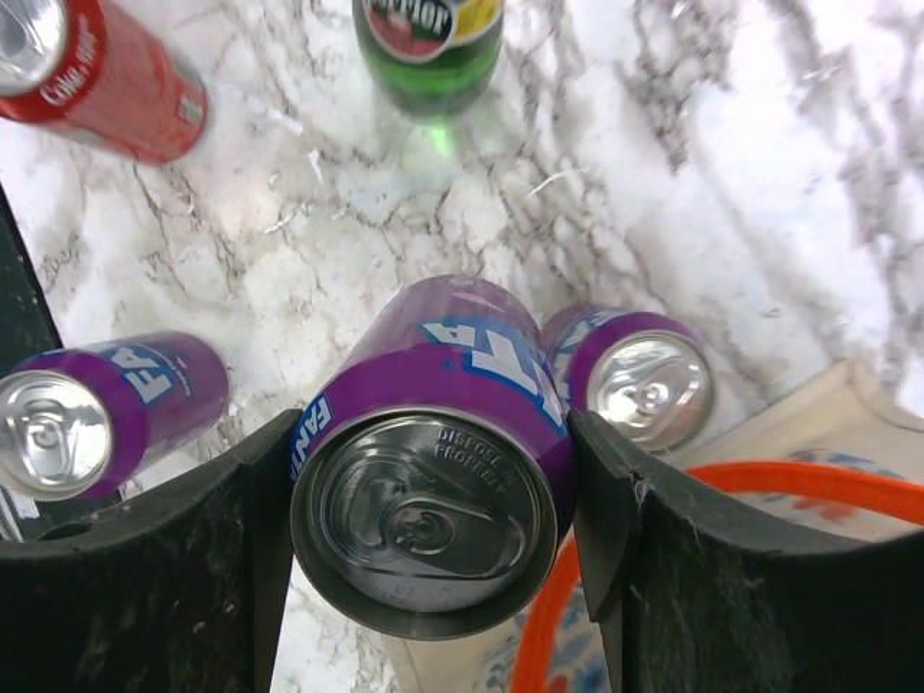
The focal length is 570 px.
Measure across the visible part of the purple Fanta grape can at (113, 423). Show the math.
Real size ≈ 6.1 cm
Opposite edges: (99, 344), (123, 481)
Size in the image = sqrt((123 - 99)^2 + (481 - 344)^2) = 139 px
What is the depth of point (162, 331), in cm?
32.3
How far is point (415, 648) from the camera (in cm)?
35.7
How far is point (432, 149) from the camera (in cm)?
32.6
